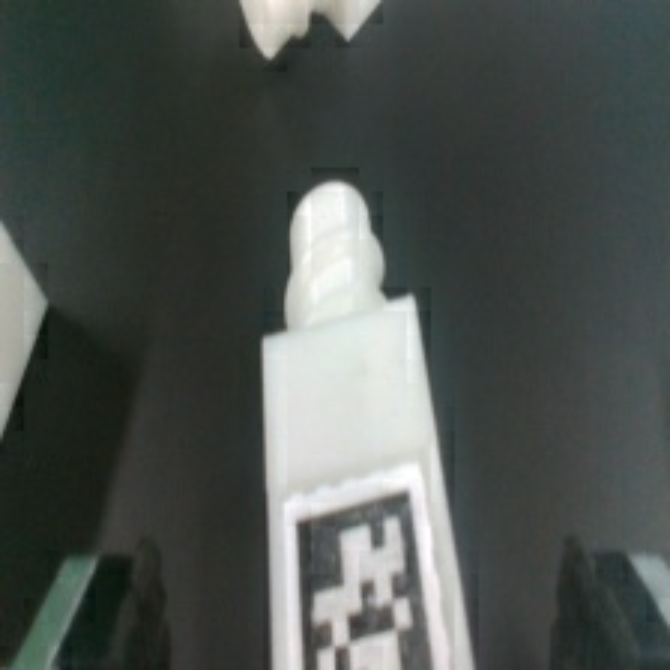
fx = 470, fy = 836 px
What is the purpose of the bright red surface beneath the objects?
The surface is dark grey, not red.
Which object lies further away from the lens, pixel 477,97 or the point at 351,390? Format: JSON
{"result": "pixel 477,97"}
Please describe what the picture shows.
A white block-like part with a ridged, rounded tip and a black-and-white square marker lies on a dark surface, with other white objects partly visible at the edges and gripper fingers in the lower corners.
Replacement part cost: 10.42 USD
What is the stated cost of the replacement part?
The replacement part costs 10.42 USD.
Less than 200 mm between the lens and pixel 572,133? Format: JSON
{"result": true}
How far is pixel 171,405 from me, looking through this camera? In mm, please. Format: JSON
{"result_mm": 124}
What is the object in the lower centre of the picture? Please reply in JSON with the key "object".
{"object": "white rectangular part with a ridged, rounded tip"}
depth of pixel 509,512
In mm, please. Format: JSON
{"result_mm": 106}
